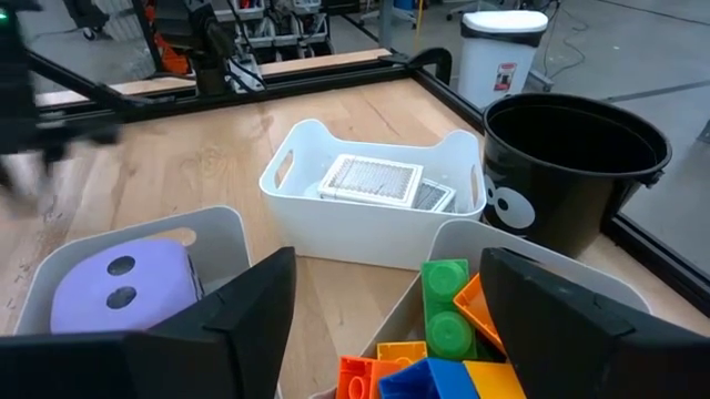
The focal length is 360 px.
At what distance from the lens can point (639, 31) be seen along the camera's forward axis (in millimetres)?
3642

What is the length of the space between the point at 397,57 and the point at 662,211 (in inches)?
65.07

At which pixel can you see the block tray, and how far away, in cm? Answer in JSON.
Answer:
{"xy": [475, 239], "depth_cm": 27.3}

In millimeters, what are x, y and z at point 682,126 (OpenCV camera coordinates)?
(2024, -466, 2208)

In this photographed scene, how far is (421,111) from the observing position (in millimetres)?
585

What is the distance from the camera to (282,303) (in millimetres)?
90

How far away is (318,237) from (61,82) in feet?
1.545

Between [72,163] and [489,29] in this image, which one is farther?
[489,29]

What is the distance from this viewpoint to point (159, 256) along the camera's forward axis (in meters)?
0.247

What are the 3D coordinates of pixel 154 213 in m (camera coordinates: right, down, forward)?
(-0.230, 0.013, 0.404)

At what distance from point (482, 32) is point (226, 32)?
5.480ft

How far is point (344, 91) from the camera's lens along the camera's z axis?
65.1cm

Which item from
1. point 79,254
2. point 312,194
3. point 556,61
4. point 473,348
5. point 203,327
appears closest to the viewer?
point 203,327

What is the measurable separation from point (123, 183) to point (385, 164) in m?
0.335

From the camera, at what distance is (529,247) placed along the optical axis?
0.828ft

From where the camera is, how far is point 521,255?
0.857 ft

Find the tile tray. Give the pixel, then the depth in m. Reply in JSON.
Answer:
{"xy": [372, 226], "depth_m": 0.301}

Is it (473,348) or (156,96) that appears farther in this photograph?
(156,96)

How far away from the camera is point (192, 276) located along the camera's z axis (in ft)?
0.857
